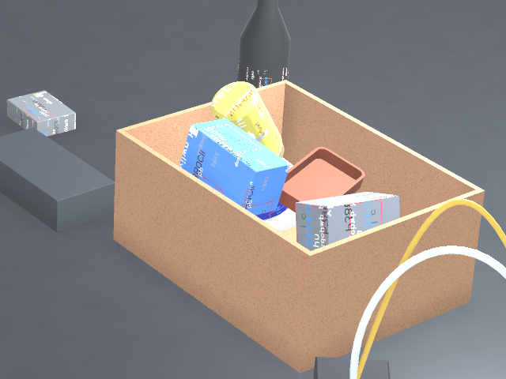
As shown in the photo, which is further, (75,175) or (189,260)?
(75,175)

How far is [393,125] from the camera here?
290.9 cm

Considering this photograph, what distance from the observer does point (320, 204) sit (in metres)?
2.325

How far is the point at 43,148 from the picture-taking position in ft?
8.728

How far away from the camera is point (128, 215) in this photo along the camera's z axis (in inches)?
98.20

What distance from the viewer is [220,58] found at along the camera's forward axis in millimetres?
3098

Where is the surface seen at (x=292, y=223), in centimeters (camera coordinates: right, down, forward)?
(5.5, 4.8, 258.9)

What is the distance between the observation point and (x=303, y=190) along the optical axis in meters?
2.439

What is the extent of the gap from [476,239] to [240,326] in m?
0.332

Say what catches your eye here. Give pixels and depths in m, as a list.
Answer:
- box (235, 165): 2.356 m

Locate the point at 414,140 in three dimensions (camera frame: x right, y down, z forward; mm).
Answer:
(253, -76, 2866)

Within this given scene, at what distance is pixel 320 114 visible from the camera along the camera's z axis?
2.580 m

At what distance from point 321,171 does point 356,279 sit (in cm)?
25.1

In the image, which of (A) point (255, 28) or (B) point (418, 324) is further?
(A) point (255, 28)

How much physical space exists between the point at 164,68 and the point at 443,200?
0.774 metres

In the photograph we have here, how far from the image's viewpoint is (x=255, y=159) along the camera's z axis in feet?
7.754

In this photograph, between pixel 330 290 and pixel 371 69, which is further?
pixel 371 69

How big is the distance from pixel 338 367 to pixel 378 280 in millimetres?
195
